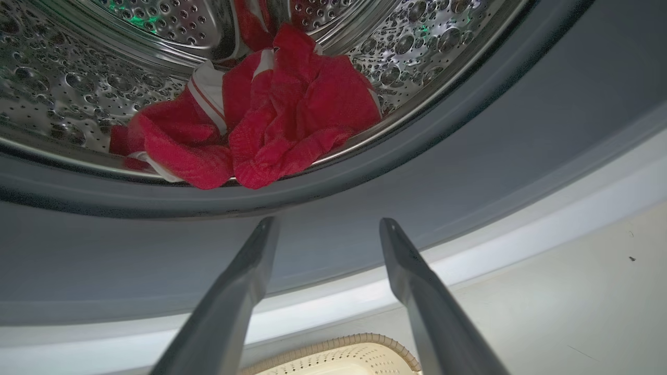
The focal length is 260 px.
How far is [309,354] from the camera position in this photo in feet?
0.828

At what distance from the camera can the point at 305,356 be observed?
0.251 m
